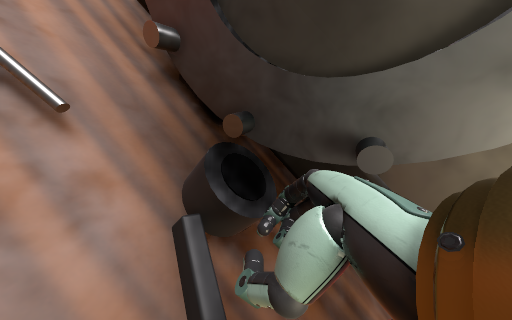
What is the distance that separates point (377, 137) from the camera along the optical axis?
19.8 centimetres

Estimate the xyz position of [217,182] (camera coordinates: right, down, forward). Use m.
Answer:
(-0.034, 0.020, 0.160)

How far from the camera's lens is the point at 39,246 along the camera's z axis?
0.111 m

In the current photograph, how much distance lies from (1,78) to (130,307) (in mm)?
209

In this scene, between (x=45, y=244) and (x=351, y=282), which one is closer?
(x=45, y=244)

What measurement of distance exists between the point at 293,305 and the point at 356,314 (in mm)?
265

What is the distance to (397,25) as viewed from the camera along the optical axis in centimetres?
17.7

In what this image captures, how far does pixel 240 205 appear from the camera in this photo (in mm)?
161

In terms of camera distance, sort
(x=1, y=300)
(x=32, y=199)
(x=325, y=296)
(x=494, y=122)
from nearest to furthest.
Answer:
(x=1, y=300) < (x=32, y=199) < (x=494, y=122) < (x=325, y=296)

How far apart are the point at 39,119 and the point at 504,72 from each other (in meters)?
0.380

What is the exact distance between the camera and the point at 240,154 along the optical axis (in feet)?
0.663

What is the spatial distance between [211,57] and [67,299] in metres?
0.268

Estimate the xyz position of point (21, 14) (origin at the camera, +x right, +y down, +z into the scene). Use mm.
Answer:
(-251, -156, 194)

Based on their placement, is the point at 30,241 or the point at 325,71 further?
the point at 325,71

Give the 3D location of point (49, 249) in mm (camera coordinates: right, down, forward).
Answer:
(-128, 55, 112)

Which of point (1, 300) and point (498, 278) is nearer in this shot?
point (498, 278)

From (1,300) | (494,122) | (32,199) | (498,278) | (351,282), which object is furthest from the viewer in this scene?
(351,282)

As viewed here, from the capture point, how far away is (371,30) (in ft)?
0.610

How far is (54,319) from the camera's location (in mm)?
99

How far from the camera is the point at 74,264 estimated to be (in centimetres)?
11.5

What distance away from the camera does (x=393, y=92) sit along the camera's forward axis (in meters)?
0.180

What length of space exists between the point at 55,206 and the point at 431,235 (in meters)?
0.197

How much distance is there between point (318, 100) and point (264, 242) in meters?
0.182
